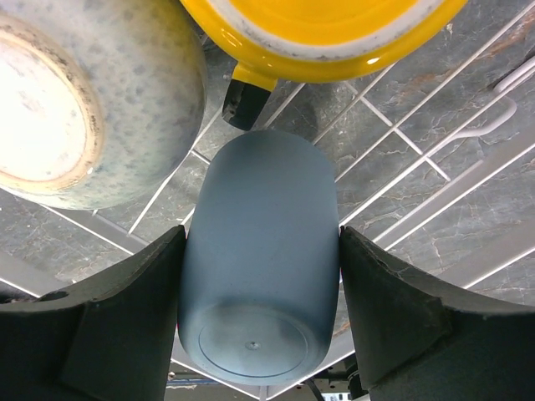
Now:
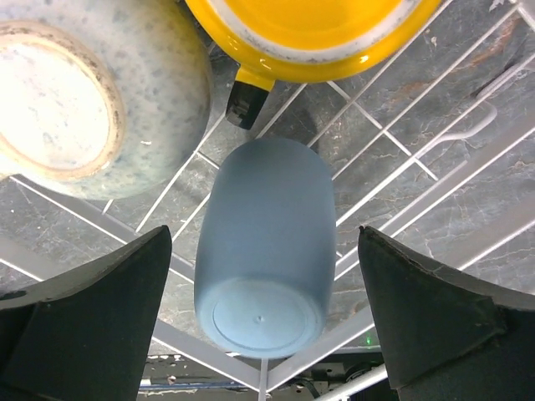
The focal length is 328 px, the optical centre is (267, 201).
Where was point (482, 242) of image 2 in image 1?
[502, 254]
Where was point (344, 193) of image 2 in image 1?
[349, 191]
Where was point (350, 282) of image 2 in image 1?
hidden
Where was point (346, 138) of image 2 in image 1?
[351, 133]
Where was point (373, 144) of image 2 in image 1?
[381, 141]
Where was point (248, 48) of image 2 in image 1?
[247, 43]
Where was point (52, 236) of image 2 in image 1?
[43, 234]
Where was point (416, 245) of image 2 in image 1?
[422, 244]
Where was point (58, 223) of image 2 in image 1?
[49, 221]
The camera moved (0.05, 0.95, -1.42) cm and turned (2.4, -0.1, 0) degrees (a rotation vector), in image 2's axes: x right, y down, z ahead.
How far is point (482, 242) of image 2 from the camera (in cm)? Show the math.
In image 1: (502, 254)
Lens distortion: small
Corrected for the turn = (502, 254) rotated by (-2.4, 0.1, 0) degrees = (505, 268)
Disparity in y = 268 - 242 = 26 px
Pixels from centre = 268 - 201 = 67 px
Depth = (focal length · move down - pixels from centre · move ahead) / disparity = (328 · 0.95 - 67 · (-1.42)) / 26 = (311.6 - (-95.14)) / 26 = 406.74 / 26 = 15.6 cm
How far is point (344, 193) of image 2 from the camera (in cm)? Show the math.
In image 1: (349, 191)
Lens distortion: small
Corrected for the turn = (349, 191) rotated by (-2.4, 0.1, 0) degrees = (350, 205)
Disparity in y = 205 - 193 = 12 px
Pixels from centre = 205 - 201 = 4 px
Depth = (focal length · move down - pixels from centre · move ahead) / disparity = (328 · 0.95 - 4 · (-1.42)) / 12 = (311.6 - (-5.68)) / 12 = 317.28 / 12 = 26.4 cm
